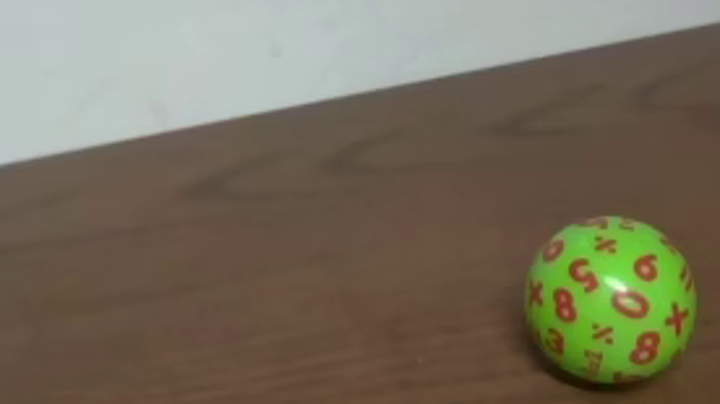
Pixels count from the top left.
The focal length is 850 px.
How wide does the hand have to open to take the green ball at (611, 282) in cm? 6.3 cm
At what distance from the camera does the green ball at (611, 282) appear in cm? 30.9 cm
